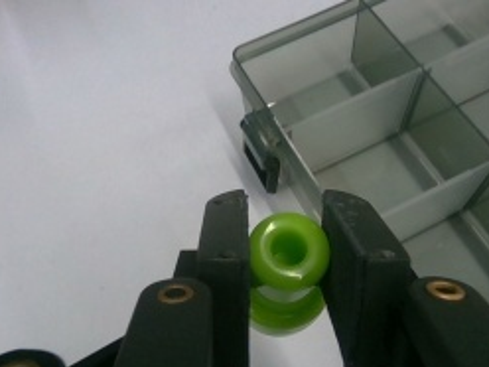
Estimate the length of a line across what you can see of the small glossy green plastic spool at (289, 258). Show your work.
Real size ~ 2.9 cm
Edges: (289, 214), (289, 332)
Size in pixels = 332 - 214 = 118 px
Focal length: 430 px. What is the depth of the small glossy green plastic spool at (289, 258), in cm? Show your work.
Distance from the camera = focal length * real size / size in pixels = 430 * 2.9 / 118 = 10.6 cm
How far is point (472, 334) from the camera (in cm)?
6.2
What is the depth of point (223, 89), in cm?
23.0
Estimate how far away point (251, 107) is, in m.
0.18
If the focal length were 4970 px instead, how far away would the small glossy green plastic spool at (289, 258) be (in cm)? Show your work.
Distance from the camera = focal length * real size / size in pixels = 4970 * 2.9 / 118 = 122.1 cm
